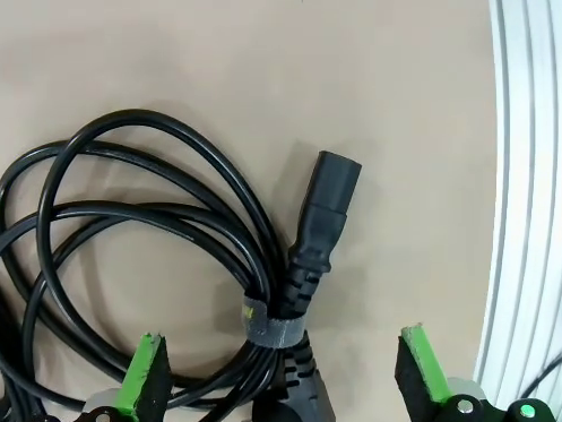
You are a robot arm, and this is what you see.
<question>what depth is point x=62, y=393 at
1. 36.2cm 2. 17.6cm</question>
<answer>2</answer>
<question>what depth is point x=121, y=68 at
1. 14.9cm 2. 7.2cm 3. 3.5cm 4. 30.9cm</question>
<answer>1</answer>
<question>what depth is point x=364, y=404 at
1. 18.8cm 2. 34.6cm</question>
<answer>1</answer>
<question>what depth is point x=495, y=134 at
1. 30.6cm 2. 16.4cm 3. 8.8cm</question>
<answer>2</answer>
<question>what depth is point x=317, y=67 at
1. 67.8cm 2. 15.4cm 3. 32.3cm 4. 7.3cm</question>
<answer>2</answer>
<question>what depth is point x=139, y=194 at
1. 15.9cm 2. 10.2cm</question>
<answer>1</answer>
